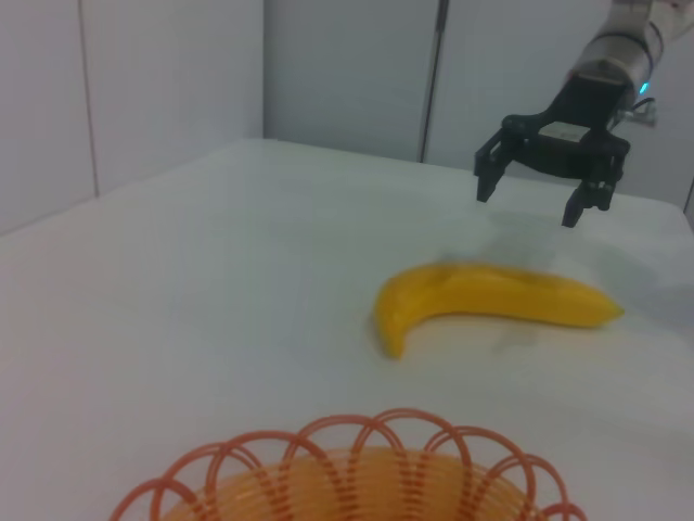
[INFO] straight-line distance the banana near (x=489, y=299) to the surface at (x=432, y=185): 33.3 centimeters
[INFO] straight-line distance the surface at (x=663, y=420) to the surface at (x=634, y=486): 7.2 centimeters
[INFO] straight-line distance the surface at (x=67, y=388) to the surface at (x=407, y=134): 65.3 centimeters
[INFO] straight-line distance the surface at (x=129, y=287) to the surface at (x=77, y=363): 10.6 centimeters
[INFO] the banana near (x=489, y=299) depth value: 49.0 centimeters
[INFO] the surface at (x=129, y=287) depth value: 49.9 centimeters
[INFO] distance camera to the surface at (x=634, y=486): 33.7 centimeters
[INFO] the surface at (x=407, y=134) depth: 92.8 centimeters
